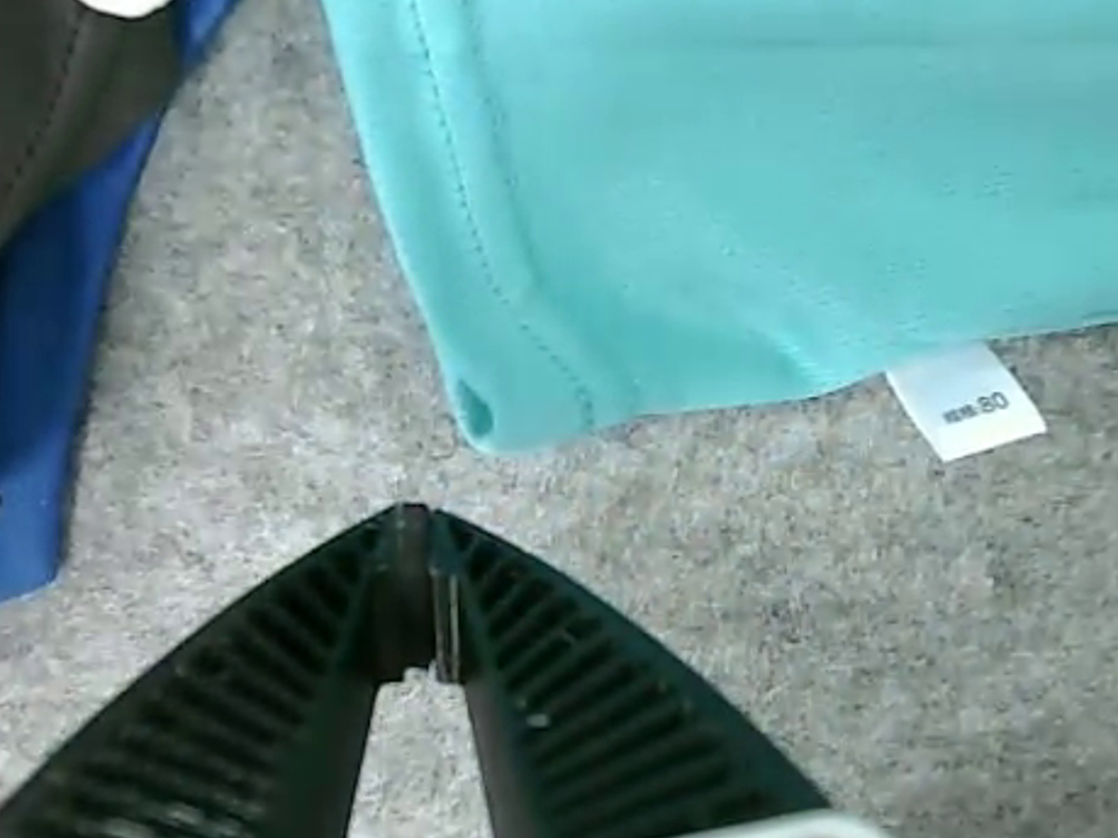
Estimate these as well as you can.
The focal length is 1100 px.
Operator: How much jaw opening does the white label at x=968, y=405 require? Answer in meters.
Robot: About 0.017 m.
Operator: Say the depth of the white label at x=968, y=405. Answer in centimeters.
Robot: Close to 17.2 cm.
